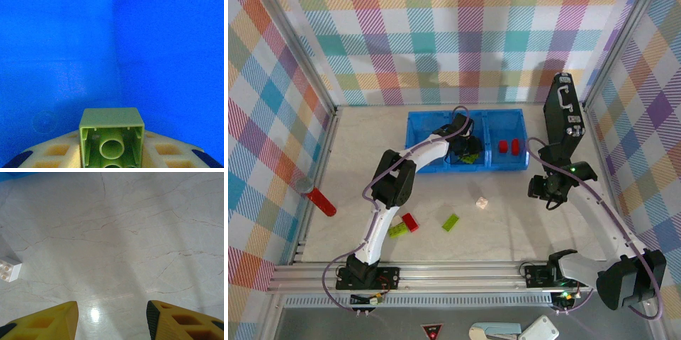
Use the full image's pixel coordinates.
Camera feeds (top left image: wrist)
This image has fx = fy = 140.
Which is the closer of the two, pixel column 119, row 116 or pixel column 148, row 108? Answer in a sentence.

It looks like pixel column 119, row 116 is nearer.

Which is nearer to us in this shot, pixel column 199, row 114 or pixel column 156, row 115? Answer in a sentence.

Pixel column 199, row 114 is nearer the lens.

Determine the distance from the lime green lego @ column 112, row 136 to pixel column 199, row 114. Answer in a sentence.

They're about 4.8 cm apart.

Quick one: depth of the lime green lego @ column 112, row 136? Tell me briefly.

Looks like 7.6 cm.

